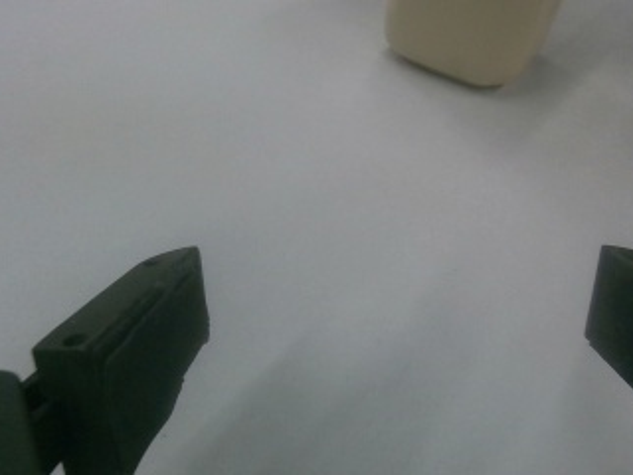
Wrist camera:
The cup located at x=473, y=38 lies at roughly 21 centimetres from the camera.
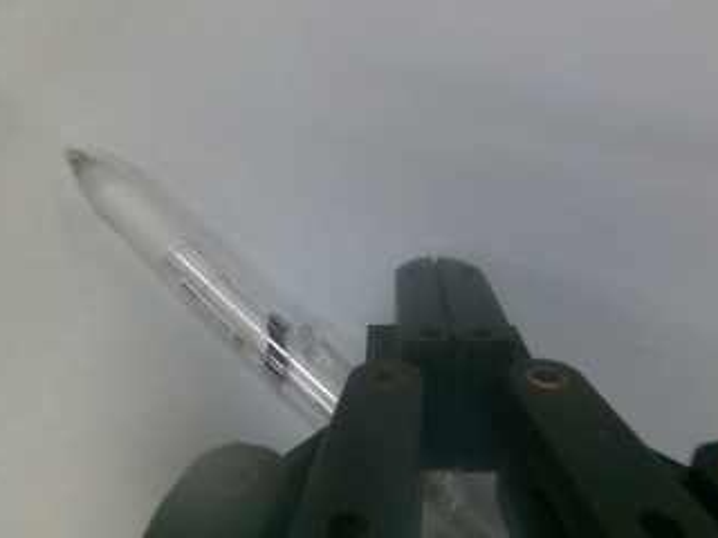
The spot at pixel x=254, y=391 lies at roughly 11 centimetres from the camera.
